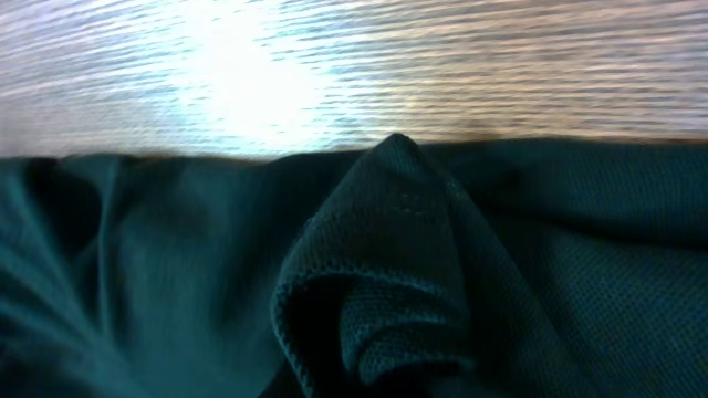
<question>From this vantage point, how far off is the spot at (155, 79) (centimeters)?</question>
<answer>13.2 cm</answer>
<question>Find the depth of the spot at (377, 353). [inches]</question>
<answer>2.7 in</answer>
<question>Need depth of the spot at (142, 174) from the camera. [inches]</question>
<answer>5.5 in</answer>
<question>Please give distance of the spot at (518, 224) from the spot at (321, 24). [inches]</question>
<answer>3.1 in</answer>
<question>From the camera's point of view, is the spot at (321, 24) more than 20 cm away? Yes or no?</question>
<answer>no</answer>
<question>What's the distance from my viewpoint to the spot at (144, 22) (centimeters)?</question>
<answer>12.7 cm</answer>
